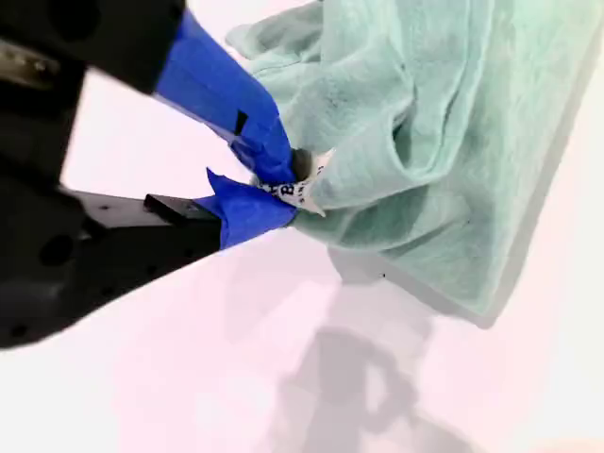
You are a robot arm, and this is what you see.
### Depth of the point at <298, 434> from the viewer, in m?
0.144 metres

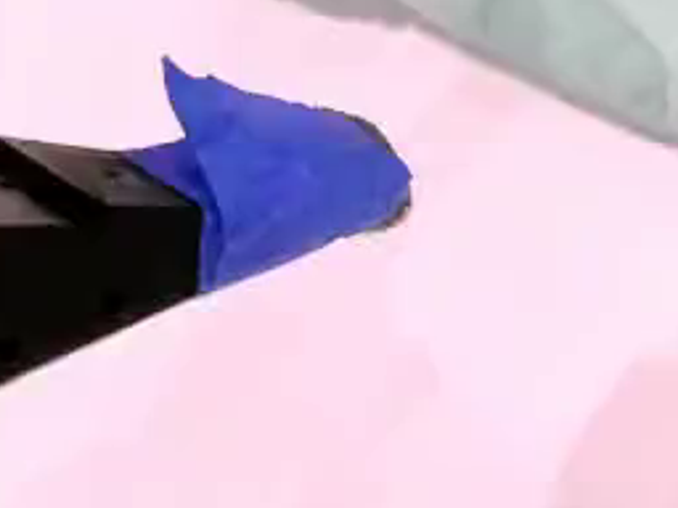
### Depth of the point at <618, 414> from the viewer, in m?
0.159 metres

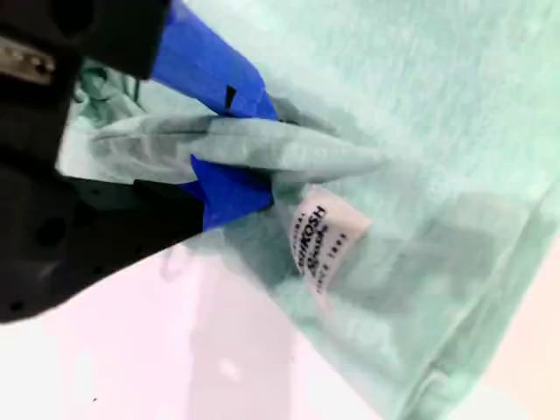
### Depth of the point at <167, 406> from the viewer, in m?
0.167 metres

